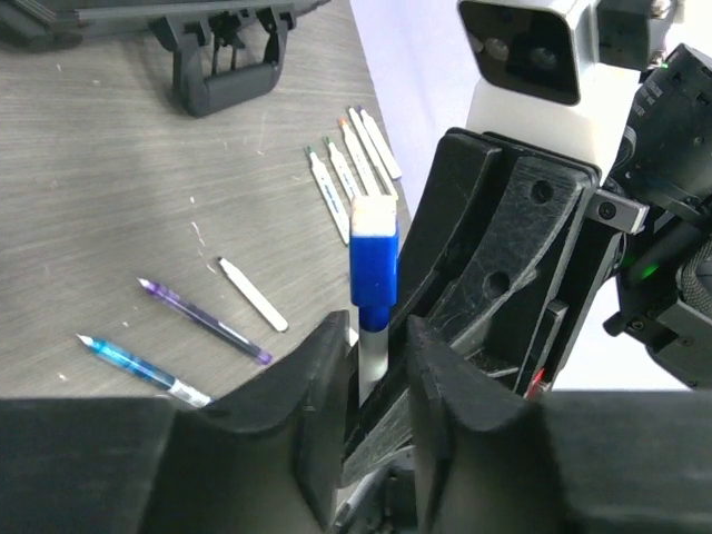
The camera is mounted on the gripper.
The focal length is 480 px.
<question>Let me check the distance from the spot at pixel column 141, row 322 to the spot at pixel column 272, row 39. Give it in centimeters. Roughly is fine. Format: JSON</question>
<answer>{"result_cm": 26}</answer>
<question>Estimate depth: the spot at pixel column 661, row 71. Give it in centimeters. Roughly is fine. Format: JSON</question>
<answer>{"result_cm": 20}</answer>
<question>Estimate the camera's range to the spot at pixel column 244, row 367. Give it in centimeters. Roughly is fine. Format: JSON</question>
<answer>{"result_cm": 36}</answer>
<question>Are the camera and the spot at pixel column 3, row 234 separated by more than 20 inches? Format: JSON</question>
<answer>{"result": false}</answer>
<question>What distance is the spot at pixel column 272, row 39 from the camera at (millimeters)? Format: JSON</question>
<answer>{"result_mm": 411}</answer>
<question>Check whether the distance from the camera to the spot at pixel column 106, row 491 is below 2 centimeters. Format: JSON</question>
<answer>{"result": false}</answer>
